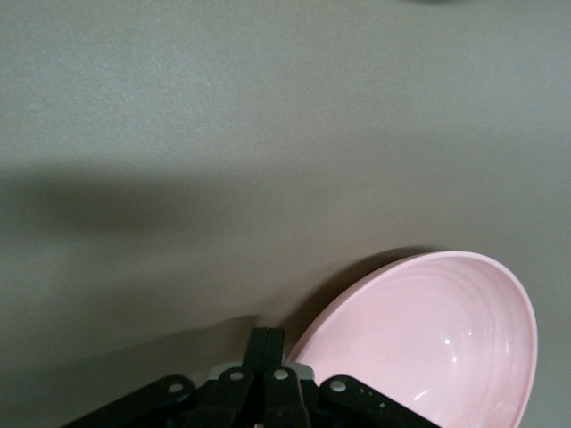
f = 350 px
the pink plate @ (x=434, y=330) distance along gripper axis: 59mm
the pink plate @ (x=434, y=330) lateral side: right
